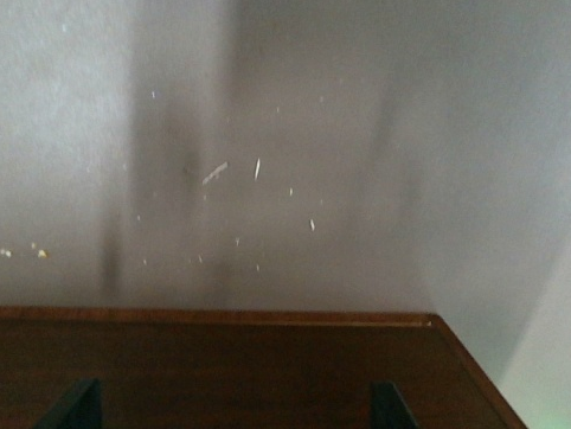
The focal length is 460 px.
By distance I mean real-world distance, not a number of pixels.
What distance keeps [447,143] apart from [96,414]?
8.54 inches

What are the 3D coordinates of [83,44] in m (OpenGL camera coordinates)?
(-0.090, 0.076, -0.201)

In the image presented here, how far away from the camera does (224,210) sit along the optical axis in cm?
24.9

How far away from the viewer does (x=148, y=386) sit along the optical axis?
8.45 inches

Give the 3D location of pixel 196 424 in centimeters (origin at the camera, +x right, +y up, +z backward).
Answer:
(-4.0, -9.4, -20.0)

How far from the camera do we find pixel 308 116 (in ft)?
0.778

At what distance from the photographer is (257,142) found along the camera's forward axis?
0.237m

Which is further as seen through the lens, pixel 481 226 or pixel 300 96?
pixel 481 226

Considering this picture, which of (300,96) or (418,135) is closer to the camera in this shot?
(300,96)

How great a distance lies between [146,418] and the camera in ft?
0.649

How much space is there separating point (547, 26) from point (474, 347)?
215mm

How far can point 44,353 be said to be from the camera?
0.222m

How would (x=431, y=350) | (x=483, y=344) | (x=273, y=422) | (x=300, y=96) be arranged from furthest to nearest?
(x=483, y=344) → (x=431, y=350) → (x=300, y=96) → (x=273, y=422)

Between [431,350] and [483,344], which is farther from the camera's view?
[483,344]

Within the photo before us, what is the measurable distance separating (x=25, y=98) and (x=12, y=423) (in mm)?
142

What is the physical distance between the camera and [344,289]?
0.947 ft

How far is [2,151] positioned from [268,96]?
130 mm

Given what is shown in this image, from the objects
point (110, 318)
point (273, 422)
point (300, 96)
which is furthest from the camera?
point (110, 318)

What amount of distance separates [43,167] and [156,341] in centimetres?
10.7

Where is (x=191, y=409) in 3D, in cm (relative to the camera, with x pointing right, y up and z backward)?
(-4.4, -9.0, -20.7)

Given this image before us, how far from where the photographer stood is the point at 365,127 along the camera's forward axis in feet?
0.807

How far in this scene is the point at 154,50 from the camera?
0.209m

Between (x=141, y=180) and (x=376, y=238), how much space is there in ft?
0.457
